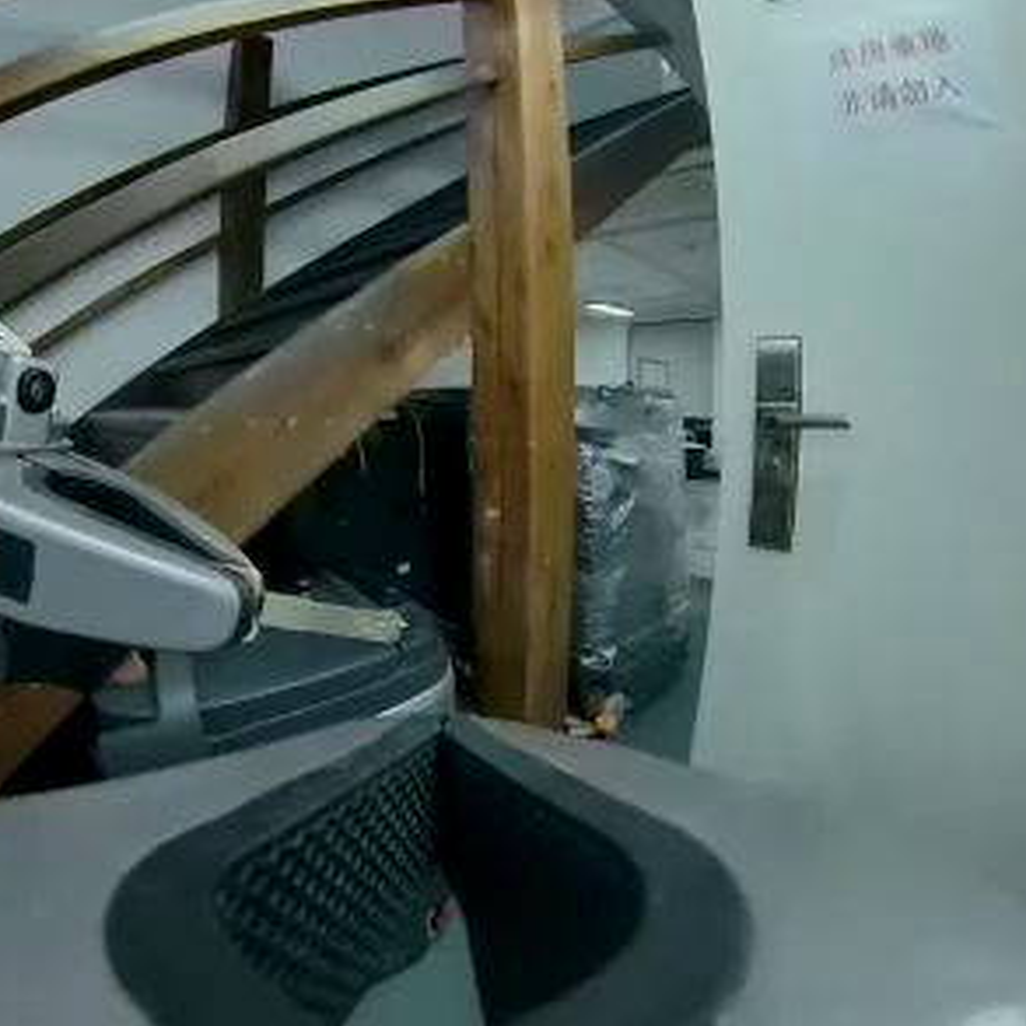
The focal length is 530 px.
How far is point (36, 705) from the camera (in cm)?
57.2
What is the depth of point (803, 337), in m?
0.724
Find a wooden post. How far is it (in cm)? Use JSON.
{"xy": [523, 271], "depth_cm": 95.1}
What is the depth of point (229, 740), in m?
0.620
